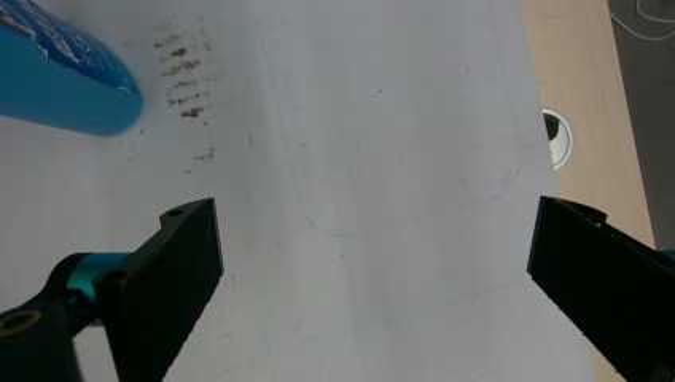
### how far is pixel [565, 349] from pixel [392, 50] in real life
My estimate is 27 centimeters.

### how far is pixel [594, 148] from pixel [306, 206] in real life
My estimate is 25 centimeters.

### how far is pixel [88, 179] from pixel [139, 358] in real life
My estimate is 24 centimeters.

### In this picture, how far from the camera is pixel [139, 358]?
Roughly 6 centimeters.

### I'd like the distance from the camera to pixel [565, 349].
Approximately 27 centimeters.

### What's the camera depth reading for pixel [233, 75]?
Roughly 25 centimeters.

